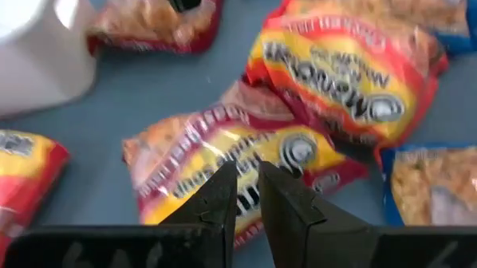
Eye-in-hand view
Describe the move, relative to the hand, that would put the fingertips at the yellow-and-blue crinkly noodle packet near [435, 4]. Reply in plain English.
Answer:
15.0 cm to the right, 7.7 cm up and 11.9 cm forward to reach the yellow-and-blue crinkly noodle packet near [435, 4].
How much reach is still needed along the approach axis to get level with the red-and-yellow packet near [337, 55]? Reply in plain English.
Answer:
6.8 cm more.
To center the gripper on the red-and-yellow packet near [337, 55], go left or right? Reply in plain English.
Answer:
Right, I think.
